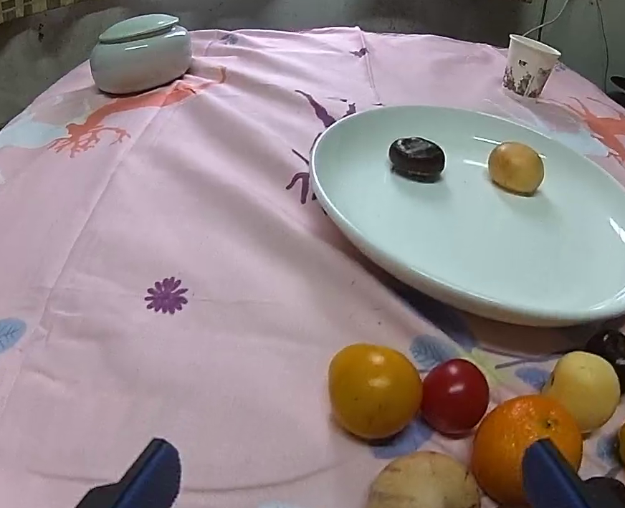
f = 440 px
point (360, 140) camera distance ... 34 cm.
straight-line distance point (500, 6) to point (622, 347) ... 124 cm.
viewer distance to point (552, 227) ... 29 cm.
